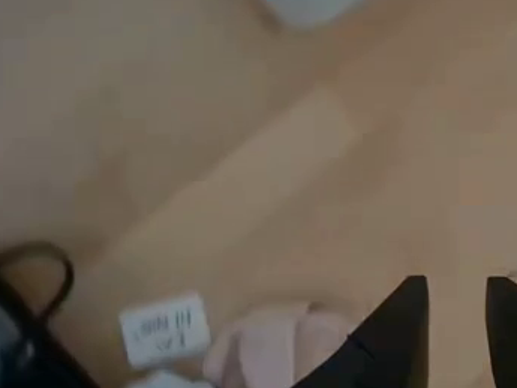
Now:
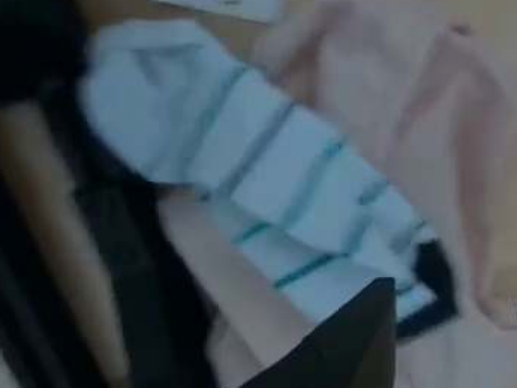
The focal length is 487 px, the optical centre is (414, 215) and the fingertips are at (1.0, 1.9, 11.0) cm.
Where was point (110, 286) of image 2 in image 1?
out of view
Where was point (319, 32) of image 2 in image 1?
[236, 340]
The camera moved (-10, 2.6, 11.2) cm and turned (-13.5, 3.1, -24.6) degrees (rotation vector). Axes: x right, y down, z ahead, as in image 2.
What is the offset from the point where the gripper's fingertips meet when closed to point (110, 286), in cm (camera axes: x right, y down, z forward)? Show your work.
Match in image 1: out of view, so can't triangulate
Depth ≈ 18.5 cm
Right of the camera ≈ -11.7 cm
Down from the camera ≈ 2.7 cm
From the fingertips = (right, down, depth) - fingertips = (-11.7, 2.7, 18.5) - (1.0, 1.9, 11.0) = (-12.7, 0.8, 7.5) cm
Between the fingers? no
